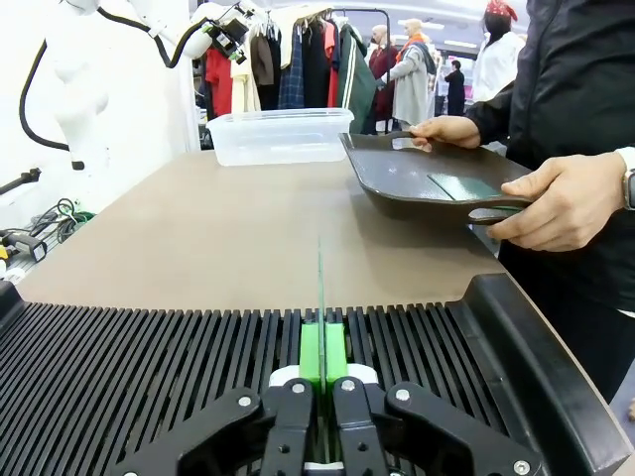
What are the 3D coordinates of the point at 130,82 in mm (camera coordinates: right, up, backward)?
(-1023, 893, -1629)

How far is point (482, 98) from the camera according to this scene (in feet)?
6.593

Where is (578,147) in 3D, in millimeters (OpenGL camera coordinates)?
(325, 123, -351)

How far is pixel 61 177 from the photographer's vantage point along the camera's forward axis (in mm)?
1315

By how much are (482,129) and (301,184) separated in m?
0.343

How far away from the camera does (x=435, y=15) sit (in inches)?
207.03

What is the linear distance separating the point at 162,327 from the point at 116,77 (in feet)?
6.335

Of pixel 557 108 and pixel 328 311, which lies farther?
pixel 557 108

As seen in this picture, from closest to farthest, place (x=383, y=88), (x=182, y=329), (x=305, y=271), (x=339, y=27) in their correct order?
(x=182, y=329), (x=305, y=271), (x=339, y=27), (x=383, y=88)

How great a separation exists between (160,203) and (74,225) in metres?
0.430

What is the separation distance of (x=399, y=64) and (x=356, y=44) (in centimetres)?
129.1

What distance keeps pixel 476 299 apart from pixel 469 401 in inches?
3.39

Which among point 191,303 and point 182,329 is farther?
point 191,303

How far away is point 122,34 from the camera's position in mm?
1499

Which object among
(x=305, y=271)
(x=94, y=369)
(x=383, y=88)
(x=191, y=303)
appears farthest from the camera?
(x=383, y=88)

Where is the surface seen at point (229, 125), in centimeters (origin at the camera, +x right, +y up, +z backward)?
(-18.6, 25.5, -71.2)

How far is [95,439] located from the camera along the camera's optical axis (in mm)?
156

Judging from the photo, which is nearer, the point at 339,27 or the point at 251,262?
the point at 251,262

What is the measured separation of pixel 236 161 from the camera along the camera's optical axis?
2.534 ft

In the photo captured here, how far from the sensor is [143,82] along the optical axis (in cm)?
165.0

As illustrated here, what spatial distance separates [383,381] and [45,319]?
0.942 feet

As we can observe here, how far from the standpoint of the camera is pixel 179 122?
1.913 m

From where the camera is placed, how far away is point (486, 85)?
195.7 cm
